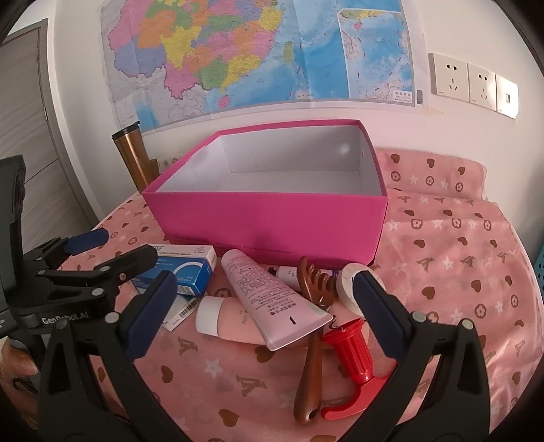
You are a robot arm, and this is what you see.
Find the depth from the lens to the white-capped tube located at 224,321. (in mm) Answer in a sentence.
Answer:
In camera coordinates, the white-capped tube located at 224,321 has a depth of 170 mm.
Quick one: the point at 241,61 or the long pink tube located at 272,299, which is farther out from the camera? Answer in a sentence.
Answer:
Measured from the camera, the farther of the long pink tube located at 272,299 and the point at 241,61 is the point at 241,61.
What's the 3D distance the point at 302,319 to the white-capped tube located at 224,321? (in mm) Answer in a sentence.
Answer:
distance from the point at 302,319 to the white-capped tube located at 224,321 is roughly 75 mm
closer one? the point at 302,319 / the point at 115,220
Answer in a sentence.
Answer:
Of the point at 302,319 and the point at 115,220, nearest the camera position is the point at 302,319.
